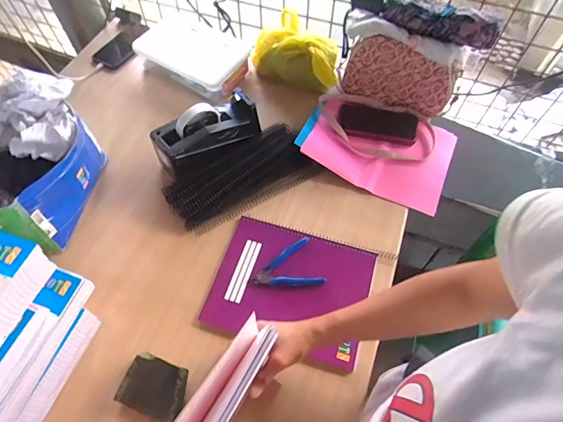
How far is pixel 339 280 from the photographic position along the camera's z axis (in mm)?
648

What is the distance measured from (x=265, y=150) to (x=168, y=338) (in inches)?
15.65

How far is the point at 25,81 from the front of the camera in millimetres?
631

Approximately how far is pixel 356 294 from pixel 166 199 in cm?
37.5

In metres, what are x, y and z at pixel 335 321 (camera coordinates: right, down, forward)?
(0.071, 0.144, 0.509)

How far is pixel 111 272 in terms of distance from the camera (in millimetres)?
659

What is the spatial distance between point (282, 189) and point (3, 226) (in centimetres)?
45.8

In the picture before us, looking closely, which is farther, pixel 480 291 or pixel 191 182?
pixel 191 182

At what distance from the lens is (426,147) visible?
2.748 ft

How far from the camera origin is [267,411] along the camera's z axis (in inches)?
21.88

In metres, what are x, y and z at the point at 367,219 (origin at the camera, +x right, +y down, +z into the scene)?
(0.161, 0.016, 0.729)

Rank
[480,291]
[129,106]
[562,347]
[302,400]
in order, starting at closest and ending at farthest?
[562,347], [480,291], [302,400], [129,106]

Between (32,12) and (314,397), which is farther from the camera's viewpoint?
(32,12)

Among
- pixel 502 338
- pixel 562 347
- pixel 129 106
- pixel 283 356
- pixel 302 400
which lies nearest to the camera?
pixel 562 347

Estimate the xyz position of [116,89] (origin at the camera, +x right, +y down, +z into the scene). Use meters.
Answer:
(-0.379, -0.280, 0.897)

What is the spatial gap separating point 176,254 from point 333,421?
1.183ft

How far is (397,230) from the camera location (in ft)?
2.362

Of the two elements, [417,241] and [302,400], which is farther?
[417,241]

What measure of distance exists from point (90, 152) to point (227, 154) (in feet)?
0.812

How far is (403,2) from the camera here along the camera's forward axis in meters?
0.737

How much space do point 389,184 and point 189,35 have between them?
0.587 meters

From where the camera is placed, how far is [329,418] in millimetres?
564

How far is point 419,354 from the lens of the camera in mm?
532
